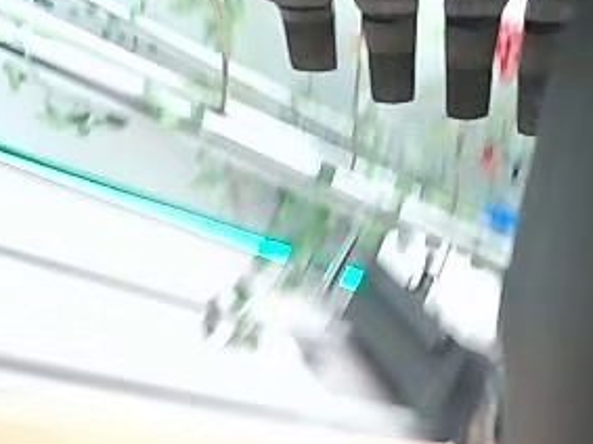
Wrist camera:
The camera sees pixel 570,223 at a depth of 6.0 cm.
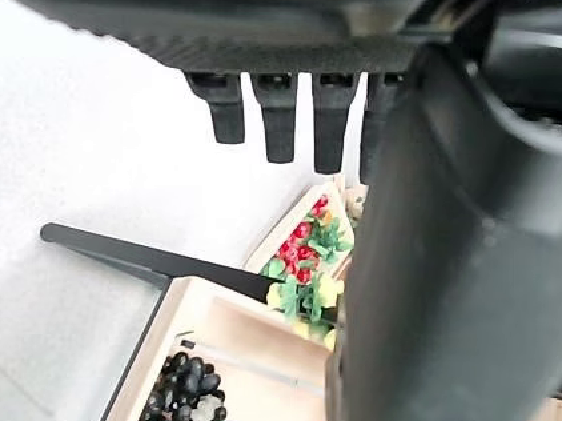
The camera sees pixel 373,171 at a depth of 6.8 cm.
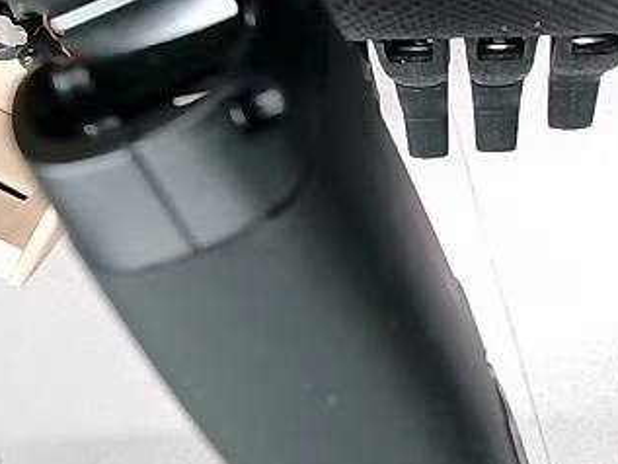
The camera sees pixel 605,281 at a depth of 55.0 cm.
